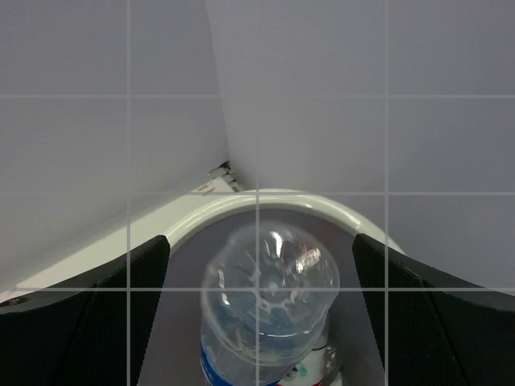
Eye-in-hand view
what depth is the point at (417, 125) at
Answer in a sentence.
The picture puts the point at (417, 125) at a depth of 312 millimeters.
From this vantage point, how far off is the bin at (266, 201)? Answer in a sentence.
From the viewpoint of this photo, the bin at (266, 201) is 320 millimeters away.
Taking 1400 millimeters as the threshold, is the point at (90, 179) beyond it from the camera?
No
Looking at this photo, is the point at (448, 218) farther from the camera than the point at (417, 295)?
Yes
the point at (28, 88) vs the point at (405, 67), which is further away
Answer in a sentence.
Given the point at (28, 88) and the point at (405, 67), the farther one from the lens is the point at (28, 88).
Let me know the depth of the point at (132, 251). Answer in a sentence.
The point at (132, 251) is at a depth of 121 millimeters.
